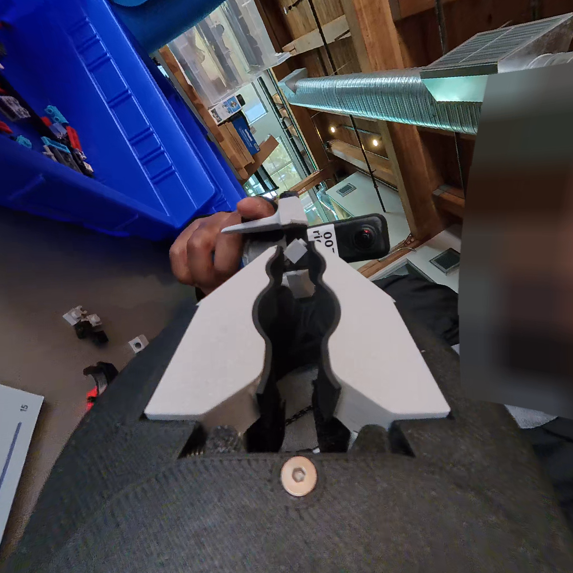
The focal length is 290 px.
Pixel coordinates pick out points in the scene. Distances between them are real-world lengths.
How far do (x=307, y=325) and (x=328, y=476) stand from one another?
40.2 cm

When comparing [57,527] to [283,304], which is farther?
[283,304]

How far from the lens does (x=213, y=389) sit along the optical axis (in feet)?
0.231

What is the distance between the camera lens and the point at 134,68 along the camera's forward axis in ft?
0.981

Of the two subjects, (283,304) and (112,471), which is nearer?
(112,471)

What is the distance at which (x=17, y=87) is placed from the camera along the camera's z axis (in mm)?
264

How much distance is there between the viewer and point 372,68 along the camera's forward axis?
3.277m

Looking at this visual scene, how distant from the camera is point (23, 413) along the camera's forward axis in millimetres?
133

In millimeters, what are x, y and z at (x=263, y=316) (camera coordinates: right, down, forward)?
(-7, 10, 101)

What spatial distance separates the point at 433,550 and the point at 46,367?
0.593 feet

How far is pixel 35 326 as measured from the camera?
0.161 meters

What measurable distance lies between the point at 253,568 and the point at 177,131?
33.4 centimetres

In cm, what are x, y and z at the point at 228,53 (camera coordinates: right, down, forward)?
(-26.9, -112.2, 138.0)

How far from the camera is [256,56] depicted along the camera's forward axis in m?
1.428

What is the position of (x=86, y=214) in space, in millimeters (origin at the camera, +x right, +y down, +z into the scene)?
(-131, -48, 197)

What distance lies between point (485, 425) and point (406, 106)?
10.612ft

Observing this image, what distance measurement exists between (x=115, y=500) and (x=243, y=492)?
0.021 m

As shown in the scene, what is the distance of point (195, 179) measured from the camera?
290 millimetres

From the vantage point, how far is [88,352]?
182mm
